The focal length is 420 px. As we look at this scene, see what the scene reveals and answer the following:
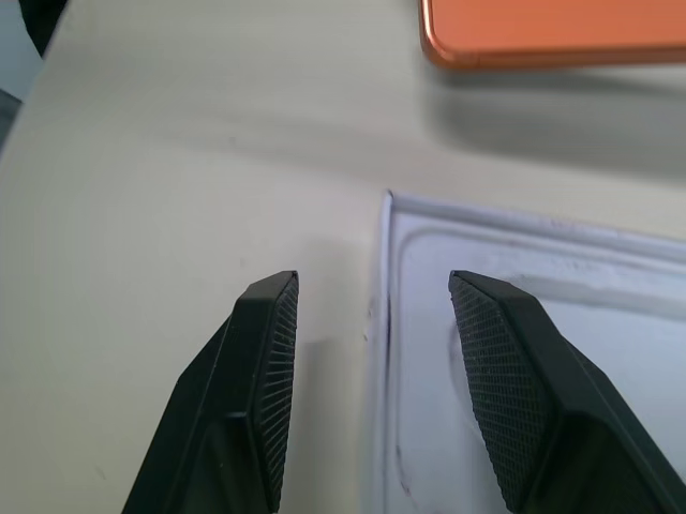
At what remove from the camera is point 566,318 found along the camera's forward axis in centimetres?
13.0

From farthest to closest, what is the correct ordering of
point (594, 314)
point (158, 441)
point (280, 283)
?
point (594, 314) > point (280, 283) > point (158, 441)

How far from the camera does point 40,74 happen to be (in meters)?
0.164

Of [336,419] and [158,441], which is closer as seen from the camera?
[158,441]

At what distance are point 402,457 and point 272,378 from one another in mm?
57

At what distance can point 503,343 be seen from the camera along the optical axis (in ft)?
0.236

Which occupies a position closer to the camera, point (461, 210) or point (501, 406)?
point (501, 406)

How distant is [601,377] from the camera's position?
62mm

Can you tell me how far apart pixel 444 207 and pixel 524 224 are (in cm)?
2.8

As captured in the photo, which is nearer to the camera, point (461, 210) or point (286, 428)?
point (286, 428)

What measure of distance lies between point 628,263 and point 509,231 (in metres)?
0.042

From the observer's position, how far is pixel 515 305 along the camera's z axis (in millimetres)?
74

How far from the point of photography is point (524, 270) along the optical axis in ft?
0.447

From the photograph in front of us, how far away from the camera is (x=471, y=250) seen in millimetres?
139

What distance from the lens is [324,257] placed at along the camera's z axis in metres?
0.135

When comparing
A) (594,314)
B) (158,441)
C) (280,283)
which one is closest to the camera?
(158,441)

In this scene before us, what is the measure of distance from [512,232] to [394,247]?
1.66 inches

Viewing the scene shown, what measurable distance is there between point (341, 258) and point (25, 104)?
13.4 cm

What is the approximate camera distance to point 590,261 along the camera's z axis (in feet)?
0.462

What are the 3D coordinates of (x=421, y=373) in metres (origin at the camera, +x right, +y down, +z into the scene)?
(0.024, 0.033, 0.119)

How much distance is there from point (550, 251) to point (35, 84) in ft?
0.657

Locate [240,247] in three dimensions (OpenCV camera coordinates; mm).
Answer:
(-31, -3, 135)

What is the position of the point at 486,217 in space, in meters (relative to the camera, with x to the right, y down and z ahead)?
(0.052, -0.013, 0.147)
